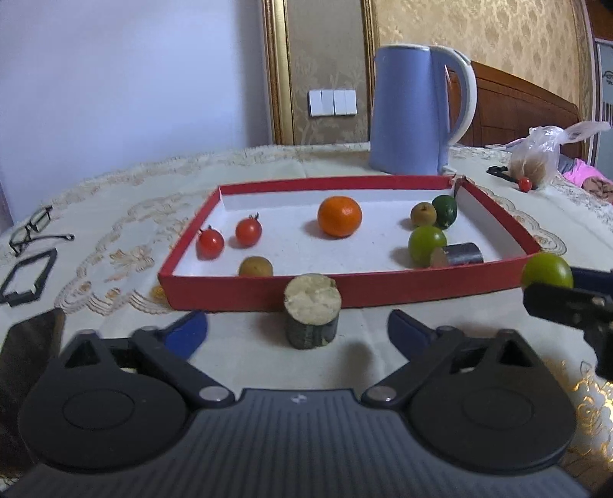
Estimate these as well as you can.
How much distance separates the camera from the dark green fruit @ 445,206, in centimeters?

around 28.0 cm

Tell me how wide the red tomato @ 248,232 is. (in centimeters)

around 2.7 cm

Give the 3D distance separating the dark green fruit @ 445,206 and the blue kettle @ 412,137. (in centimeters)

around 19.5 cm

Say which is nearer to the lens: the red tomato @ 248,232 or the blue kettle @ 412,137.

the red tomato

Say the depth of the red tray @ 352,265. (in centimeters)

around 24.1 cm

